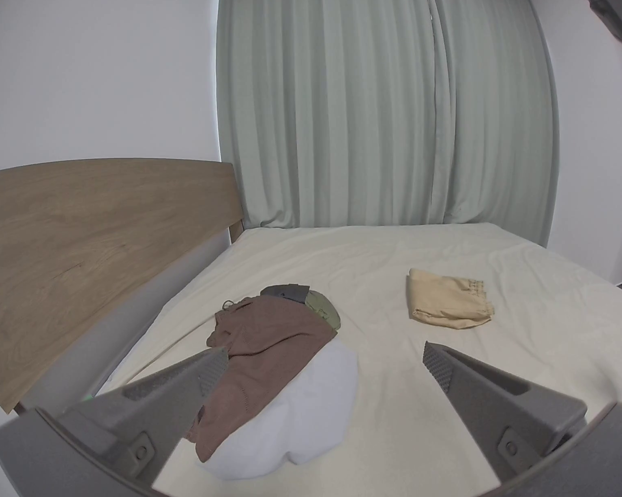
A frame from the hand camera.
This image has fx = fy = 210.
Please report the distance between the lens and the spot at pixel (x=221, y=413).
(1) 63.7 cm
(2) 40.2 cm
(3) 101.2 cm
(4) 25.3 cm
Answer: (4) 25.3 cm
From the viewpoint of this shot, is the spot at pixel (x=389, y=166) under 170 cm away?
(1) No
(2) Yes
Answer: (2) Yes
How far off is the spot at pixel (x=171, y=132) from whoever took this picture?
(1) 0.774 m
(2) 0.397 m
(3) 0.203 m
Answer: (1) 0.774 m
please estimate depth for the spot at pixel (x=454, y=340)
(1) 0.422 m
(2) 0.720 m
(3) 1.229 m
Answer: (1) 0.422 m
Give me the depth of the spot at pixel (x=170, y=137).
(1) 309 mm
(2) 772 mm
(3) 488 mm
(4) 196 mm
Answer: (2) 772 mm
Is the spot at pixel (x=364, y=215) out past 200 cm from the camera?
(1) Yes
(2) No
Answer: (2) No
